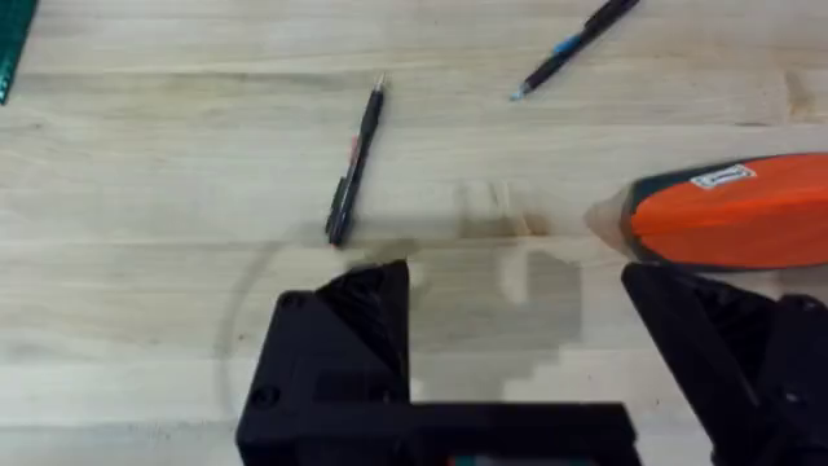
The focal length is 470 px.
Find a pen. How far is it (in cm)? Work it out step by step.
Location: (340, 219)
Endpoints: (333, 244), (379, 77)
Span in the image = √((379 − 333)² + (244 − 77)²) = 173 px
True span ≈ 14.3 cm
Distance from the camera = focal length × true span / span in the image = 470 × 14.3 / 173 = 38.8 cm
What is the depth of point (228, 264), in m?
0.376
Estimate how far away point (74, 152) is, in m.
0.377
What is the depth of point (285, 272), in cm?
37.7
